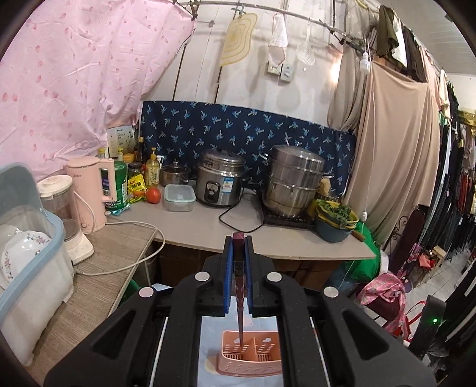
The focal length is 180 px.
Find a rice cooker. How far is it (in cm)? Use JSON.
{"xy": [220, 175], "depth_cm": 85.8}
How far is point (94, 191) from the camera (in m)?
0.470
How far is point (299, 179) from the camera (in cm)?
79.0
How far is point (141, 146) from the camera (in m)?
0.920
